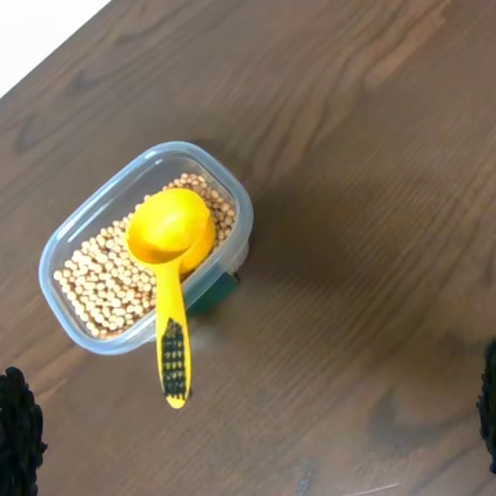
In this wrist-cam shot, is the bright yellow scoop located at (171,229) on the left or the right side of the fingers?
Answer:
left
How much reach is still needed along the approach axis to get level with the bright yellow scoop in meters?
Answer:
0.238
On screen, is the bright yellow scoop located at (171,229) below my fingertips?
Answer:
no
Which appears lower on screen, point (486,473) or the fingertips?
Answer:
point (486,473)
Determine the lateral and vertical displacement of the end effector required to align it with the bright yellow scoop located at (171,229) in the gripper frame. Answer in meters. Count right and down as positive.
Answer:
[-0.057, 0.057]
